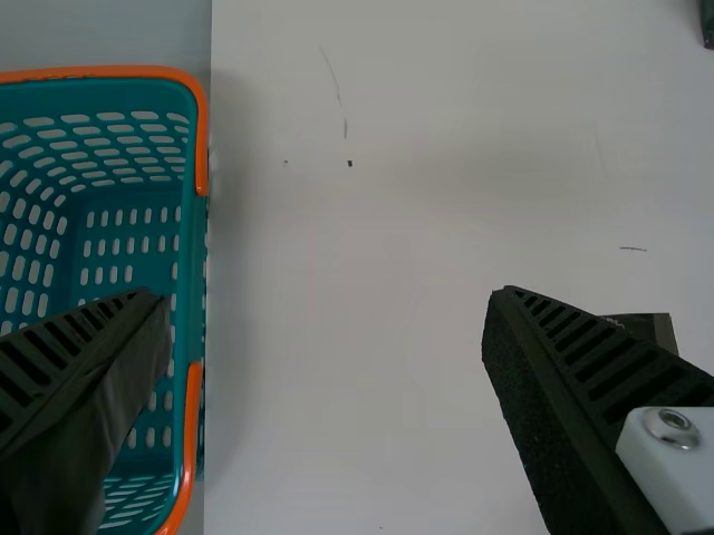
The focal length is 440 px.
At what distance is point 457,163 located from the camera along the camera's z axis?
39.7cm

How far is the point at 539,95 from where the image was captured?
0.415 metres

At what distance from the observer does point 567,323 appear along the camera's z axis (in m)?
0.094

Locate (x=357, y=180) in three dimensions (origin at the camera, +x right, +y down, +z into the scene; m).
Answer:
(0.000, -0.073, 0.392)

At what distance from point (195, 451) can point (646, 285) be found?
37.7 cm

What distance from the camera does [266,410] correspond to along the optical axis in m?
0.343

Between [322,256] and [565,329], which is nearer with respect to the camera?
[565,329]

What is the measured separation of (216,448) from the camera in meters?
0.336

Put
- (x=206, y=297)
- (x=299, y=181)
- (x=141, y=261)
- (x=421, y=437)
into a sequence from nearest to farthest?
(x=421, y=437) < (x=206, y=297) < (x=299, y=181) < (x=141, y=261)

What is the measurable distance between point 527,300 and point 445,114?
34.4 cm

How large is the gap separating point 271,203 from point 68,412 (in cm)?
32.7

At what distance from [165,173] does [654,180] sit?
50.8 centimetres

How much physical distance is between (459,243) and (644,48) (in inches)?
11.16

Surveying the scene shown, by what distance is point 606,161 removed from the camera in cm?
39.8

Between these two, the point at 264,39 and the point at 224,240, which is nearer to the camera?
the point at 224,240

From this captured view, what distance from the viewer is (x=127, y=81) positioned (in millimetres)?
373

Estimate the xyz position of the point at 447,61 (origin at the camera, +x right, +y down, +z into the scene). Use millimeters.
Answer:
(89, -195, 424)

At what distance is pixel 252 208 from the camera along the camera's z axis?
0.386 m

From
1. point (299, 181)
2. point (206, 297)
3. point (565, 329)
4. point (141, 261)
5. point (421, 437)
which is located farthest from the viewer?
point (141, 261)

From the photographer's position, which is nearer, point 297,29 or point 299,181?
point 299,181

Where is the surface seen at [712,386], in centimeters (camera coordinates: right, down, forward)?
(6.0, 2.1, 7.3)

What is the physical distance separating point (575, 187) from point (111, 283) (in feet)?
1.682

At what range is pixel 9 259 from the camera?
17.22 inches
